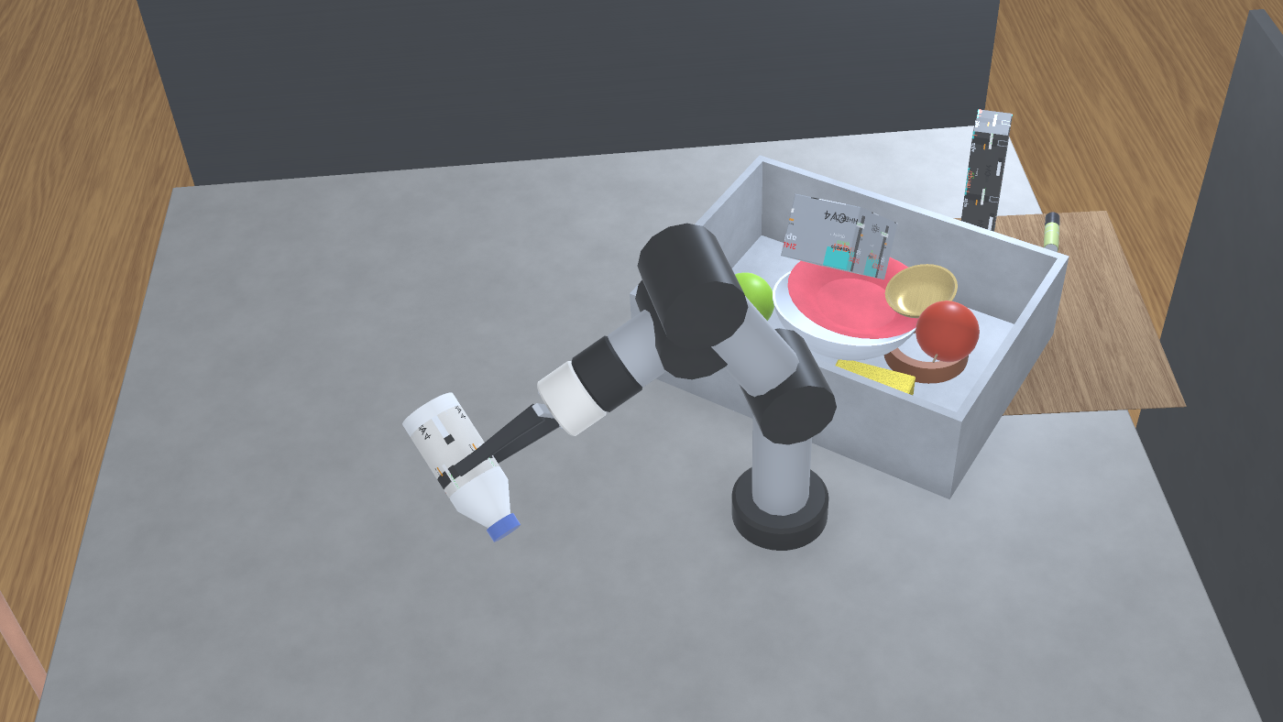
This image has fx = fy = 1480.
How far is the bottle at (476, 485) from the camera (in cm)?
138.5
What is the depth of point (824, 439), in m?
1.638
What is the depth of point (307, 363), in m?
1.785
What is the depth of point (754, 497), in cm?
154.5
